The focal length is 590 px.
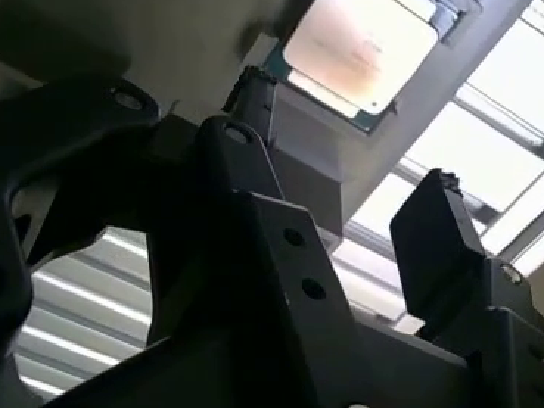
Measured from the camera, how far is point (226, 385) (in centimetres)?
7.2

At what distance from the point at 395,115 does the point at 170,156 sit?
4.70 inches

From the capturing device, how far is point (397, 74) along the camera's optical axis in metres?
0.194

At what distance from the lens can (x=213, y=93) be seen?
22.0cm

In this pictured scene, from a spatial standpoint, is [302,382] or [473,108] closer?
[302,382]

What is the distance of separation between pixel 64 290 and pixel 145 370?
9.47 inches

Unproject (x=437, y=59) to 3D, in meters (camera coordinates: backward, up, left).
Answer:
(-0.203, 0.052, -0.060)

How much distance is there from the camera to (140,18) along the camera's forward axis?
205 millimetres

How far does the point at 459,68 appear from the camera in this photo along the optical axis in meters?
0.206

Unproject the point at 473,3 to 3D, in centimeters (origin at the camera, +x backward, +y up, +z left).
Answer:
(-18.3, 6.6, -6.6)

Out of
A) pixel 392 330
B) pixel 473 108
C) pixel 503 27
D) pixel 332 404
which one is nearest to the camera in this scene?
pixel 332 404

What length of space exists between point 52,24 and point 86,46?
13 millimetres

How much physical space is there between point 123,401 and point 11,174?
0.115 feet

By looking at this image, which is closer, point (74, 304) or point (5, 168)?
point (5, 168)

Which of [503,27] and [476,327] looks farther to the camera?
[503,27]

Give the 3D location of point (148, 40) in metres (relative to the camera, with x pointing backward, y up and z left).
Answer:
(-0.209, 0.059, 0.044)

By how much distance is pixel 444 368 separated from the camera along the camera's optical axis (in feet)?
0.288

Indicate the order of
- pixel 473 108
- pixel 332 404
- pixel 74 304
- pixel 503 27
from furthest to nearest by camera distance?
pixel 74 304, pixel 473 108, pixel 503 27, pixel 332 404

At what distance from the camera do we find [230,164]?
102mm

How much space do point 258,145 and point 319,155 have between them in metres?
0.121

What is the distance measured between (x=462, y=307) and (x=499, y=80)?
0.131 metres

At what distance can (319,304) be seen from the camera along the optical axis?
7.7 cm

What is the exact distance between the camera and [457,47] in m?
0.200
